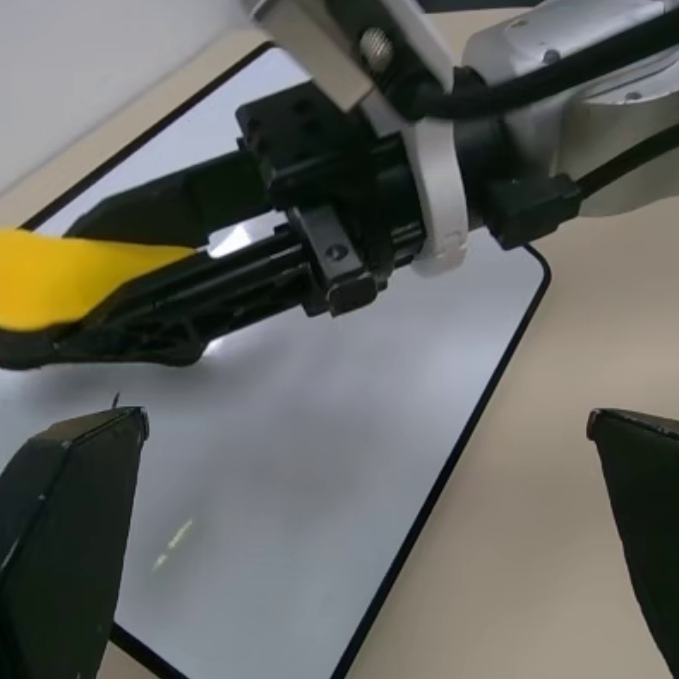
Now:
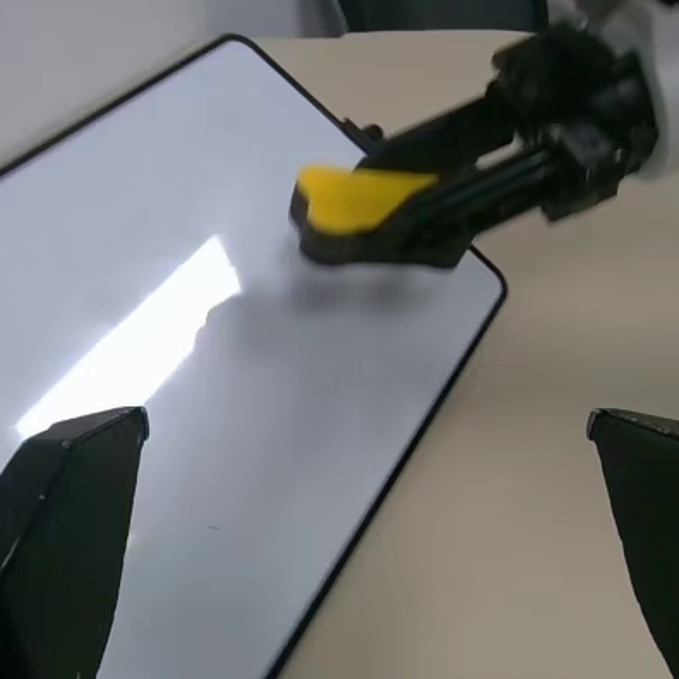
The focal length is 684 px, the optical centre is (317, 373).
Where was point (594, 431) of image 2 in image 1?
on the gripper
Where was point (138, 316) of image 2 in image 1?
hidden
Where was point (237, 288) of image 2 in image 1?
hidden
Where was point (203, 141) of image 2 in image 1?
hidden
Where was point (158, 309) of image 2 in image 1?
hidden
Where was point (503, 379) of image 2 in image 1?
[553, 364]
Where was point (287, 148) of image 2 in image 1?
hidden
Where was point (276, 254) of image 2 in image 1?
hidden
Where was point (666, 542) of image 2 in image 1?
on the gripper
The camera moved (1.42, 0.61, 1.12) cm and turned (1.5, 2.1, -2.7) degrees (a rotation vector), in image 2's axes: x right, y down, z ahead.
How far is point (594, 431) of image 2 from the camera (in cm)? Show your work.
Same point in image 1: it moves with the camera, so can't triangulate
Depth by eye ≈ 10.8 cm
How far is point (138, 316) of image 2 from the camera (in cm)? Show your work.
Same point in image 1: hidden, so can't triangulate
Depth by eye ≈ 25.9 cm
